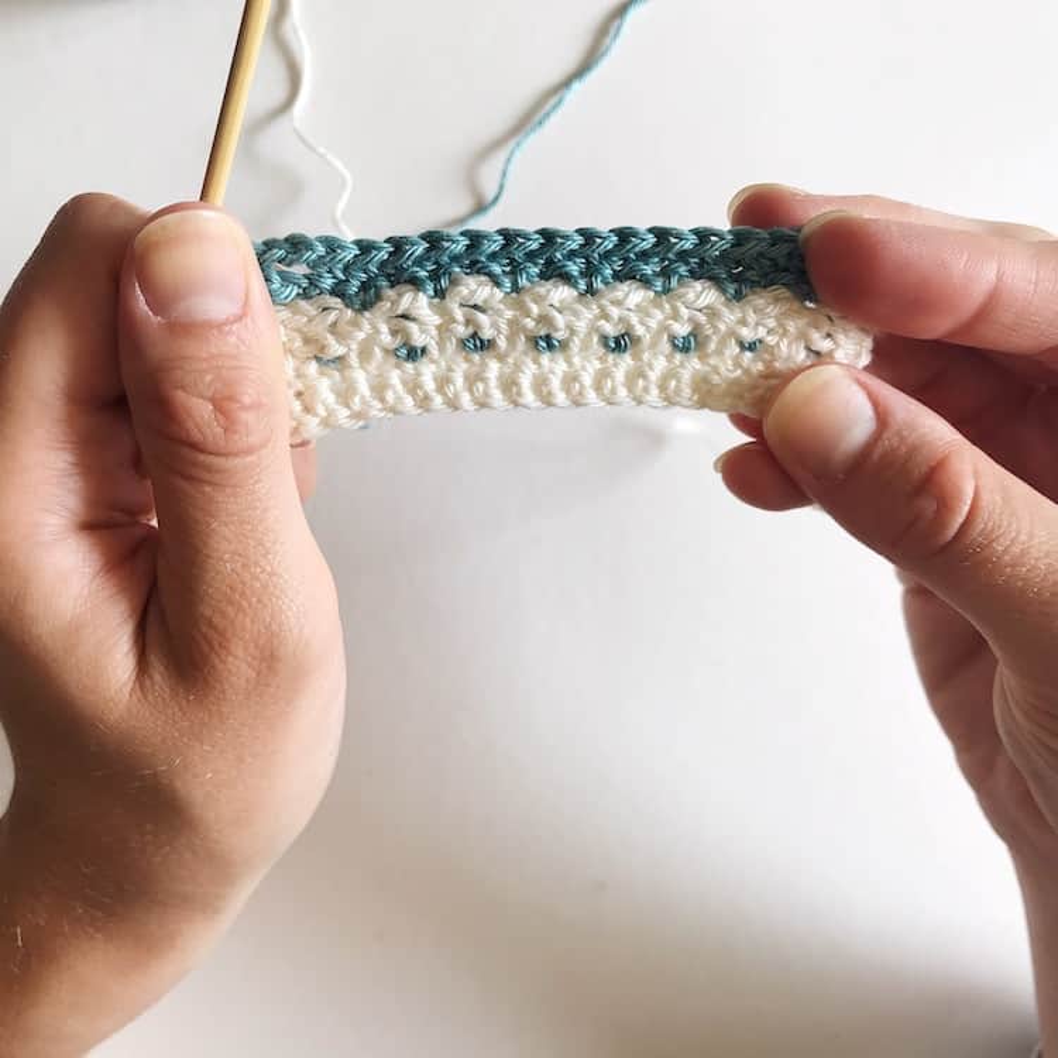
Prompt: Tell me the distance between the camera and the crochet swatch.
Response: From the viewpoint of this photo, the crochet swatch is 23.2 centimeters away.

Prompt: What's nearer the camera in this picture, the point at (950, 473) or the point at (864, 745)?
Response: Comparing the point at (950, 473) and the point at (864, 745), the smaller distance from the camera belongs to the point at (950, 473).

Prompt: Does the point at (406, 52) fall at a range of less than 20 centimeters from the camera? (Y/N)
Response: N.

